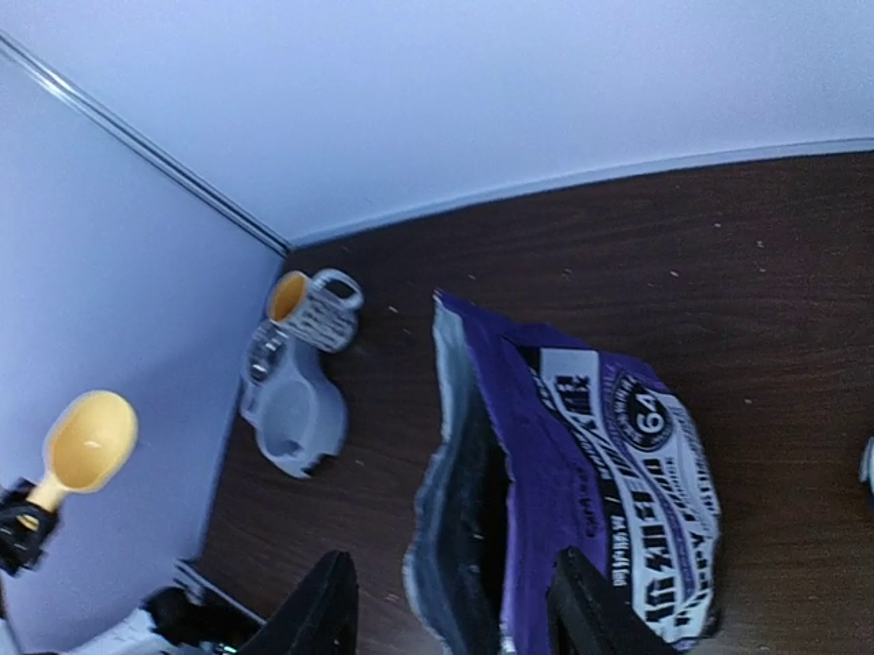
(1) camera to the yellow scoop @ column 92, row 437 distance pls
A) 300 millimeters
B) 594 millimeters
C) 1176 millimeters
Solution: A)
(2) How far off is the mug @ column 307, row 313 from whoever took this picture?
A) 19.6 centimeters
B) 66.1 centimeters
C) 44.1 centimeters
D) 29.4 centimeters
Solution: B)
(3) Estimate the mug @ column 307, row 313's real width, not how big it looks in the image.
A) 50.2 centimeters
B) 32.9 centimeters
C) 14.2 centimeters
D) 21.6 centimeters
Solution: C)
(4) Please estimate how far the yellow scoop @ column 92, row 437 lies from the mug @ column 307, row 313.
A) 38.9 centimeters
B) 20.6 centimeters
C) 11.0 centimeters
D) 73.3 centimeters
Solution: A)
